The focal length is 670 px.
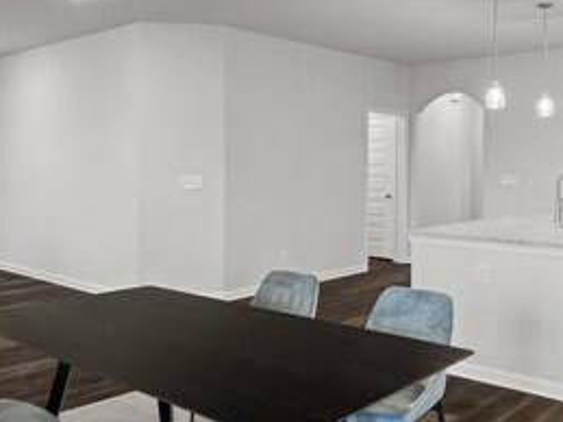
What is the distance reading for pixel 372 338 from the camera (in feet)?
7.81

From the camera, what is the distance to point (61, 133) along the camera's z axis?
7.25m

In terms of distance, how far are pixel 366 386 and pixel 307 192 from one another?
17.5ft

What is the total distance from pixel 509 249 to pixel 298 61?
3.84m

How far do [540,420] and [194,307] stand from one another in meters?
1.86

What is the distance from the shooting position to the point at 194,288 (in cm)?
639

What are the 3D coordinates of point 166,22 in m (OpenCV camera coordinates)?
(-1.04, -1.74, 6.17)

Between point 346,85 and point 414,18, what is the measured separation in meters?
1.91

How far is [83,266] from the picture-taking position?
23.1 ft

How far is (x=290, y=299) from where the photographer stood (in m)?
3.14

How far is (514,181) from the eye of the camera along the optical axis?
7.43 meters

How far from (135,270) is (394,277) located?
288cm

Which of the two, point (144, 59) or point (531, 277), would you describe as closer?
point (531, 277)

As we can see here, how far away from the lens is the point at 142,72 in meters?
6.26

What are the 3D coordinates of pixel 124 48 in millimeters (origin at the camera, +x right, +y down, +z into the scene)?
(-1453, -1540, 6387)

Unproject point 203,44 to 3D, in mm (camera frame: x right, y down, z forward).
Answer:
(-707, -1554, 6219)

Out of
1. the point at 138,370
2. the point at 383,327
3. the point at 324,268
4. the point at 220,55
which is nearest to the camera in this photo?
the point at 138,370

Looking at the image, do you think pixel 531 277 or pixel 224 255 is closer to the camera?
pixel 531 277

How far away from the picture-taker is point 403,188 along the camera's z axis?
8503 millimetres

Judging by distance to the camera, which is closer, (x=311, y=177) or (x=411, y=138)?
(x=311, y=177)

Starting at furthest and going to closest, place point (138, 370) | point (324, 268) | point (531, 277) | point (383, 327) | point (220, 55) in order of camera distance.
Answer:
point (324, 268) → point (220, 55) → point (531, 277) → point (383, 327) → point (138, 370)

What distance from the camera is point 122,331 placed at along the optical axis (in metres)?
2.52

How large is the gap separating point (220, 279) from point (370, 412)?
13.4 feet
